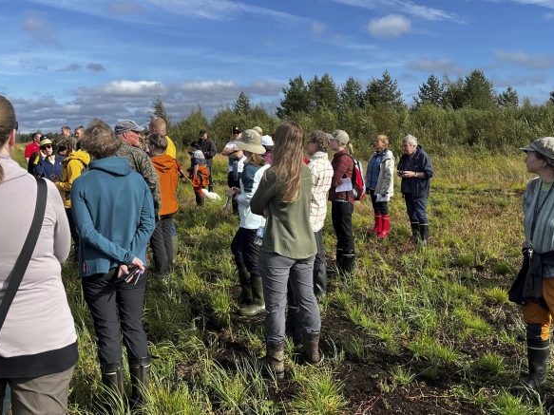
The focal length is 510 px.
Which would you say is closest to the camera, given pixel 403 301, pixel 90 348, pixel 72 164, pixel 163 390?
pixel 163 390

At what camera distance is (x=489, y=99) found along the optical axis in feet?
102

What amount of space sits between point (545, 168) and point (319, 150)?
2073 millimetres

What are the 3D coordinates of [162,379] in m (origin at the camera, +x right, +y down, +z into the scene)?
(-0.79, 1.18, 3.50)

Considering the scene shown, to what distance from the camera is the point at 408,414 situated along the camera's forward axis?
3.42 meters

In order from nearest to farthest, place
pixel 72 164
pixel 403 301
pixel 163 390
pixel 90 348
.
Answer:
pixel 163 390 → pixel 90 348 → pixel 403 301 → pixel 72 164

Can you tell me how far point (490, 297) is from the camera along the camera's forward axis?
546 centimetres

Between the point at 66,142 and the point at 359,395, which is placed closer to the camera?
the point at 359,395

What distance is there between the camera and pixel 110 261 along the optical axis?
10.5 feet

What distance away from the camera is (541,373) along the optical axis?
365 cm

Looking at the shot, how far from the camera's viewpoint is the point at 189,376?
3914 millimetres

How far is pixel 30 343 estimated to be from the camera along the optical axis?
2025 mm

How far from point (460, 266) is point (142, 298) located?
4642mm

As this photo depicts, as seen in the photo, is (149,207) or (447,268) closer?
(149,207)

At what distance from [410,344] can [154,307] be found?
253 centimetres

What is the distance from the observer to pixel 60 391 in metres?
2.15

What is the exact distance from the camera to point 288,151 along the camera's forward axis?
11.8 ft

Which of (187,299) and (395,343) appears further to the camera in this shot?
(187,299)

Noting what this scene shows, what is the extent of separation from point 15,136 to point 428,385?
3.19 meters

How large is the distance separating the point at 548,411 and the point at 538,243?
1.09 metres

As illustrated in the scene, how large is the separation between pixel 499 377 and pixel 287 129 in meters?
2.42

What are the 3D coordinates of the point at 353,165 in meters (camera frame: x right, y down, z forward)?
(0.94, -0.52, 6.37)

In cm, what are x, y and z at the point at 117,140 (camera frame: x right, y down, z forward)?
(-107, -45, 339)
